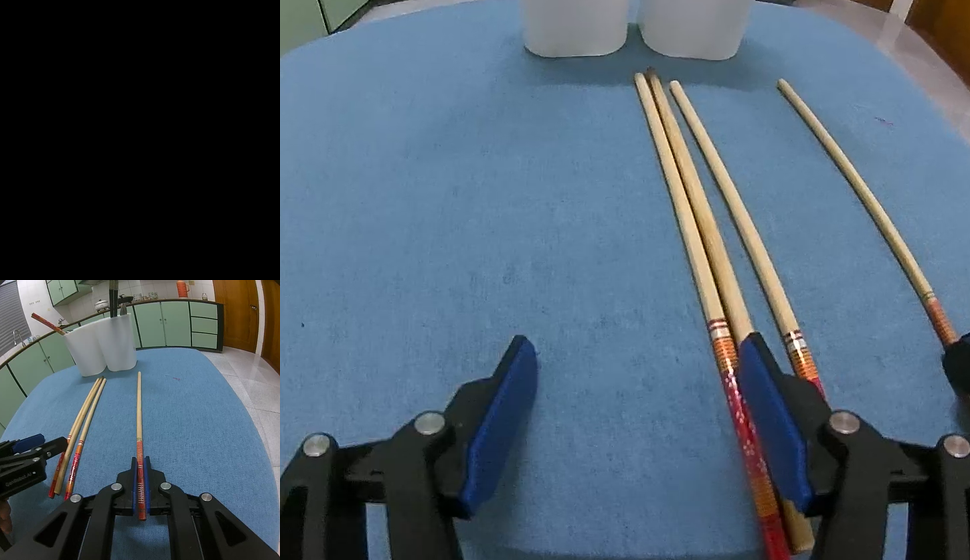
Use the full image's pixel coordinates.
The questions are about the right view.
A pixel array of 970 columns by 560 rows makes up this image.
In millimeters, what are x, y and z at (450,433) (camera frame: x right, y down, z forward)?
(-35, 32, 73)

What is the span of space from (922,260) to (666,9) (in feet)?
0.623

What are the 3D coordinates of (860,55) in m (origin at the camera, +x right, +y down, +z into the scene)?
(0.195, -0.181, 0.262)

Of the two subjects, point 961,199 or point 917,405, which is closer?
point 917,405

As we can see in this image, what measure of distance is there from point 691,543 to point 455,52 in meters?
0.282

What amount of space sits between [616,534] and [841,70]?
0.305 m

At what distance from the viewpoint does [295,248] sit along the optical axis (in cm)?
13.7

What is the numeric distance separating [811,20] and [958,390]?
0.334m

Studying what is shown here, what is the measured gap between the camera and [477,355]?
4.80 inches

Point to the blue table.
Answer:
(402, 206)

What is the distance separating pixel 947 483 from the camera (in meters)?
0.051

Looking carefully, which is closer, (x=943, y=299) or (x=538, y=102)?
(x=943, y=299)

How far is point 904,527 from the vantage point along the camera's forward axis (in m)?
0.093

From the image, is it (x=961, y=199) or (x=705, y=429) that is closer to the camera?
(x=705, y=429)

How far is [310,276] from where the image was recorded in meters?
0.131

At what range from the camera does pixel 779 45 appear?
0.248 metres

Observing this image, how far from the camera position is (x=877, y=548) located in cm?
4.4

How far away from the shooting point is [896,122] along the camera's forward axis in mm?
210
